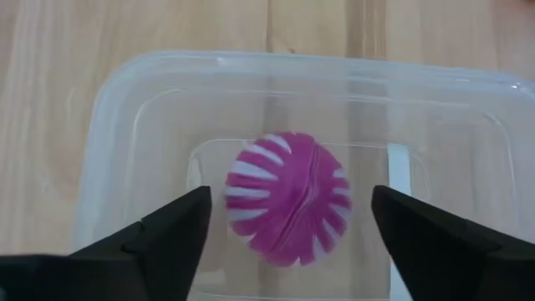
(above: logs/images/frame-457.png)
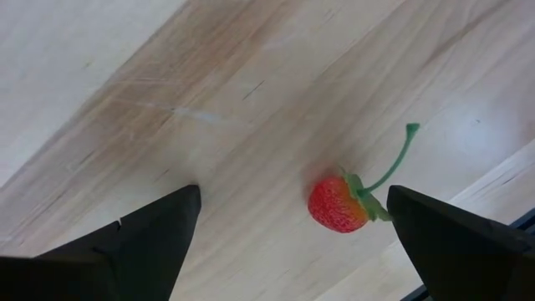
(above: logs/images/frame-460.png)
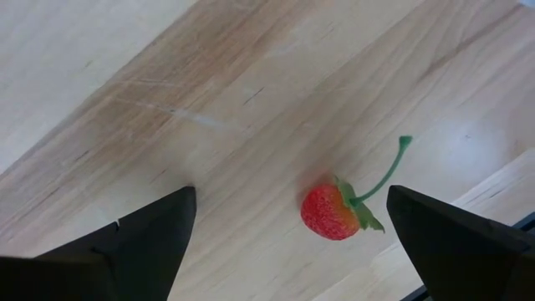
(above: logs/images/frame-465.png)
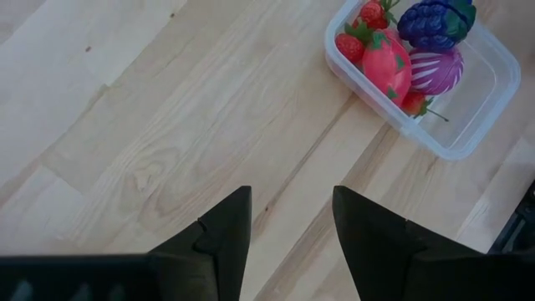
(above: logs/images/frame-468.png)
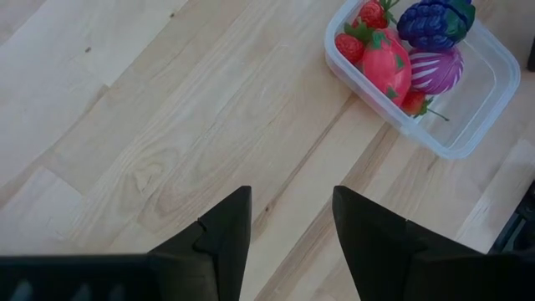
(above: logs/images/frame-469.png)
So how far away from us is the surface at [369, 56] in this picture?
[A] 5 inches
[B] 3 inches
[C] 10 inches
C
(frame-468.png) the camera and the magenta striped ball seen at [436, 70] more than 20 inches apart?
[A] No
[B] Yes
A
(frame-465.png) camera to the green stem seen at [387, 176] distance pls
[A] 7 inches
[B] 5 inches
B
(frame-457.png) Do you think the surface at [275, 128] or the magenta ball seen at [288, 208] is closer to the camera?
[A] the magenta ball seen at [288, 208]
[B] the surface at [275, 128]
A
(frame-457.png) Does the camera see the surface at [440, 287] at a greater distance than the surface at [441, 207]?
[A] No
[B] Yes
A
